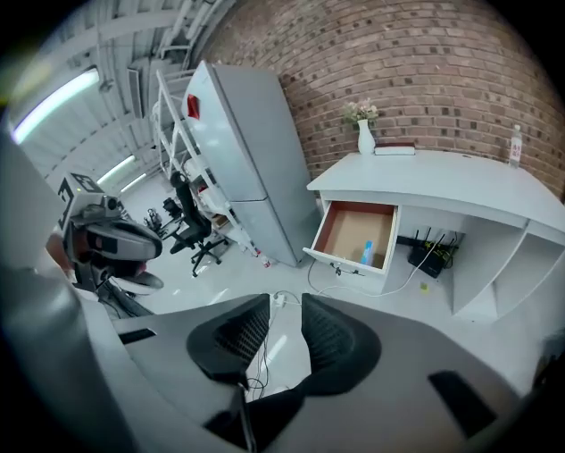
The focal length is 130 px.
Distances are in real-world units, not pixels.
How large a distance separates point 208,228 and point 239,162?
119.8cm

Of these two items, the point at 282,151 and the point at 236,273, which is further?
the point at 236,273

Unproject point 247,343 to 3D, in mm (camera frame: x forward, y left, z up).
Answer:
(77, 25, -82)

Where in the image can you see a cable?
(264,353)

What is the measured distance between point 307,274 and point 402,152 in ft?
3.566

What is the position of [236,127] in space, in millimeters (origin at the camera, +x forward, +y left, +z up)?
(616, 246, 532)

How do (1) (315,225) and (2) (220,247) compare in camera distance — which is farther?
(2) (220,247)

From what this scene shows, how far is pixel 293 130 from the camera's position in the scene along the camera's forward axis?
0.919 metres

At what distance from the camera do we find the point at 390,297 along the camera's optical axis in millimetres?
686

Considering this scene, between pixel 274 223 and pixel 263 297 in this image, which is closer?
pixel 263 297

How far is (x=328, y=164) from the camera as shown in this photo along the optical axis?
1045 millimetres

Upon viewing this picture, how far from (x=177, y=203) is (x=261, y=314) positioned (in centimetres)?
554.7

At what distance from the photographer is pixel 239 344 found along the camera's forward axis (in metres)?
0.070

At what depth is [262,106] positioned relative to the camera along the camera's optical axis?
0.692 metres

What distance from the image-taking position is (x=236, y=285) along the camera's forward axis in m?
1.271

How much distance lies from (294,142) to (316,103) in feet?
1.119

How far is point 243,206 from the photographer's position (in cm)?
105.3

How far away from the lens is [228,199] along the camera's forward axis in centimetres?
114.2
